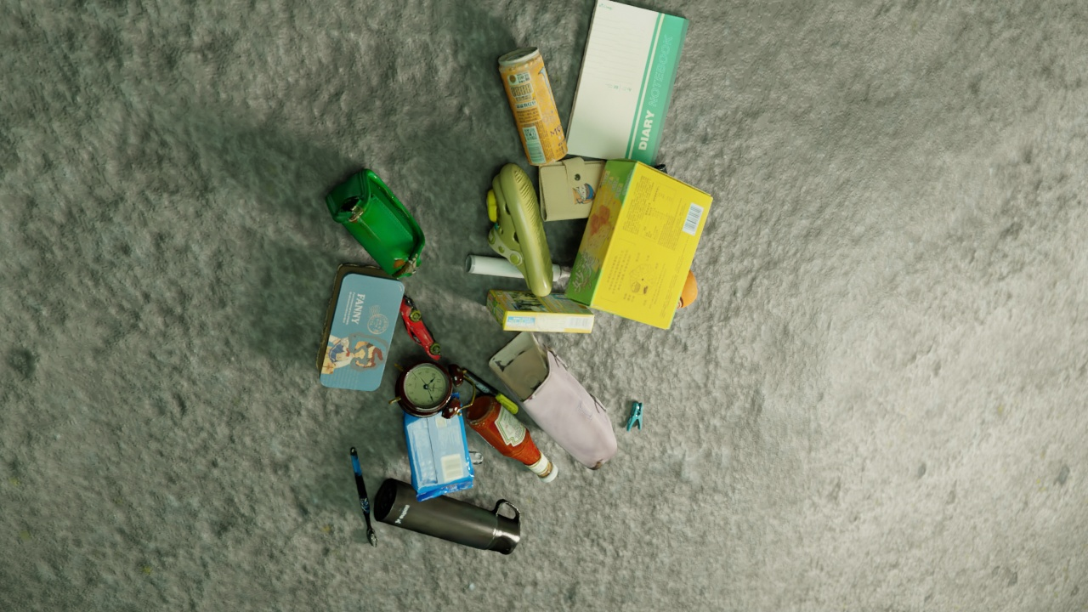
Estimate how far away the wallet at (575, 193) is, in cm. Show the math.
Opposite edges: (538, 173), (602, 173)
True size across the line of sight ≈ 9.0 cm
Size in pixels = 602 - 538 = 64 px
Focal length ≈ 780 px
Depth = focal length · true size / size in pixels = 780 · 9.0 / 64 = 109.7 cm
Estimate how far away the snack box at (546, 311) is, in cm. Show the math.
Opposite edges: (487, 308), (593, 313)
True size across the line of sight ≈ 15.6 cm
Size in pixels = √((593 - 487)² + (313 - 308)²) = 106 px
Depth = focal length · true size / size in pixels = 780 · 15.6 / 106 = 114.8 cm
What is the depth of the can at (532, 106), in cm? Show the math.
Opposite edges: (516, 49), (552, 162)
True size across the line of sight ≈ 15.7 cm
Size in pixels = √((552 - 516)² + (162 - 49)²) = 119 px
Depth = focal length · true size / size in pixels = 780 · 15.7 / 119 = 102.9 cm
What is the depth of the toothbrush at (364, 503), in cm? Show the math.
Opposite edges: (353, 447), (373, 546)
True size across the line of sight ≈ 15.6 cm
Size in pixels = √((373 - 353)² + (546 - 447)²) = 101 px
Depth = focal length · true size / size in pixels = 780 · 15.6 / 101 = 120.5 cm
